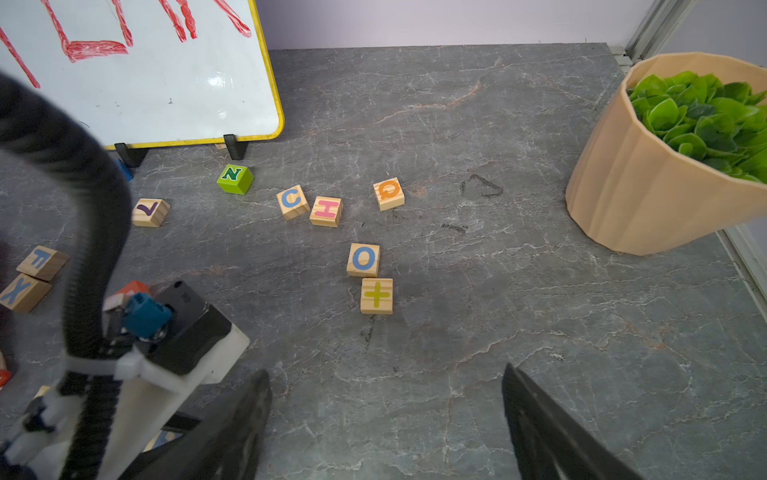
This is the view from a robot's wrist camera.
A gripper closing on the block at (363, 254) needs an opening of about 3.1 cm.
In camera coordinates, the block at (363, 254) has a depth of 27.8 cm.
